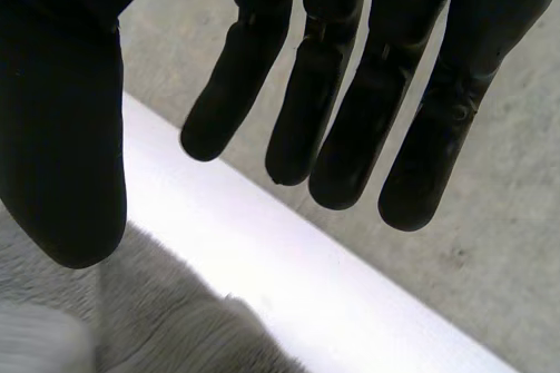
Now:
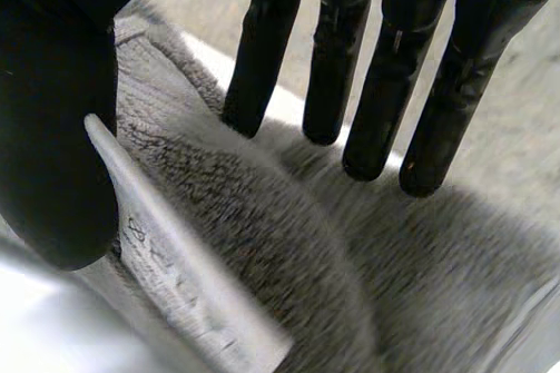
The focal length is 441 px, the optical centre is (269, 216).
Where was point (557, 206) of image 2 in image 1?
[450, 283]
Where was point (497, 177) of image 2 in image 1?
[401, 253]
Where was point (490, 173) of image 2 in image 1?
[395, 249]
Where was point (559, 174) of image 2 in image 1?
[451, 254]
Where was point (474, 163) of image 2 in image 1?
[382, 239]
